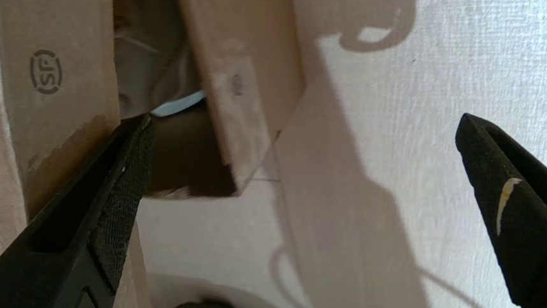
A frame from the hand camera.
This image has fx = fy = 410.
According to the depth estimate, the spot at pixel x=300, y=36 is 9.9 inches from the camera.
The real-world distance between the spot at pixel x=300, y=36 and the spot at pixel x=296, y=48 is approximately 0.3 inches.
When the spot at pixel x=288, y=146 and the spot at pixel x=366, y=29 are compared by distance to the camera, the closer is the spot at pixel x=366, y=29.
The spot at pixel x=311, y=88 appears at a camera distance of 10.6 inches.
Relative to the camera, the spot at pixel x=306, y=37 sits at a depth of 9.9 inches.
